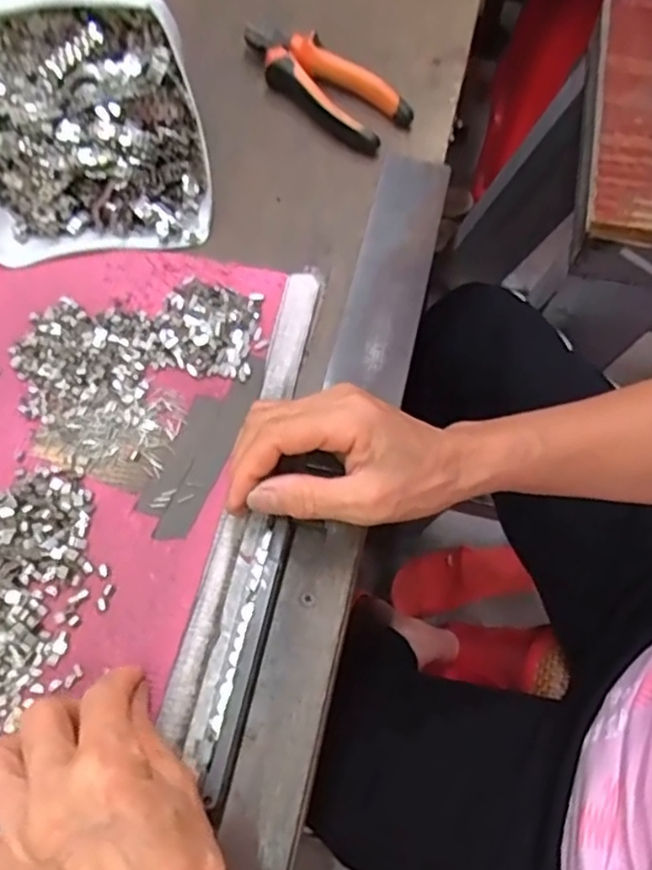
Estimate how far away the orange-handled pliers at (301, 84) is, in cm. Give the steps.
Edges: (244, 35), (379, 140)
Actual size across the line of sight ≈ 13.1 cm
Size in the image = sqrt((379 - 244)^2 + (140 - 35)^2) = 171 px
Focal length ≈ 680 px
Distance = focal length * actual size / size in the image = 680 * 13.1 / 171 = 52.1 cm
